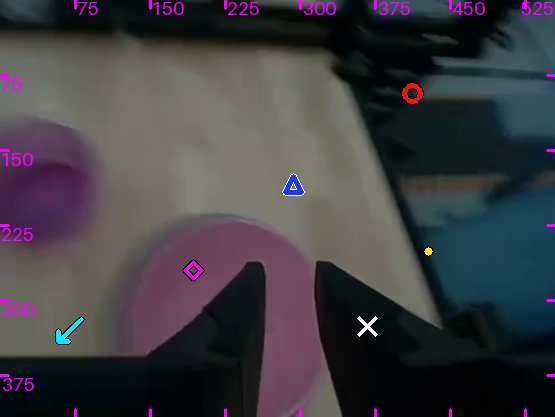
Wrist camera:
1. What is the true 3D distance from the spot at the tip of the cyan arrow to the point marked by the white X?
I get 31 centimeters.
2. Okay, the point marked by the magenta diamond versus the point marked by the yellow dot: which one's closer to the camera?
The point marked by the magenta diamond is in front.
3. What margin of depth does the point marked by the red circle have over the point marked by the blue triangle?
25 centimeters behind.
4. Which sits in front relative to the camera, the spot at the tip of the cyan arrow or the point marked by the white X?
Should be the point marked by the white X.
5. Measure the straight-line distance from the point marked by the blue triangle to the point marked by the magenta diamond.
approx 19 centimeters
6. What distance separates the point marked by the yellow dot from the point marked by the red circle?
Roughly 36 centimeters in a straight line.
